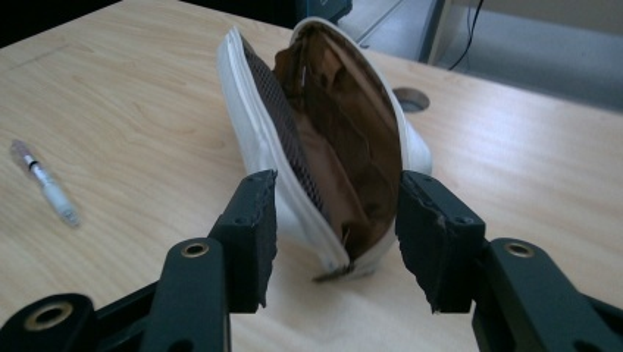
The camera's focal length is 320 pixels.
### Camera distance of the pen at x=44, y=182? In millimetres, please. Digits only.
279

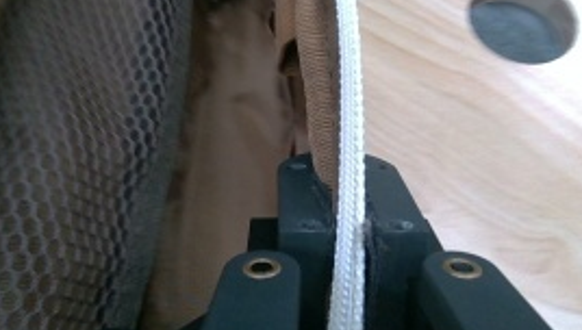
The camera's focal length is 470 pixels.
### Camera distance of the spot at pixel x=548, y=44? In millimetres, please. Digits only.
218

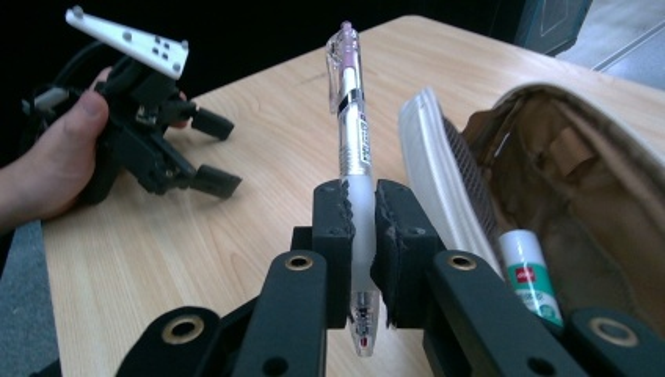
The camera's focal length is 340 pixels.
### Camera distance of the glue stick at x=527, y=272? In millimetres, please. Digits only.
208

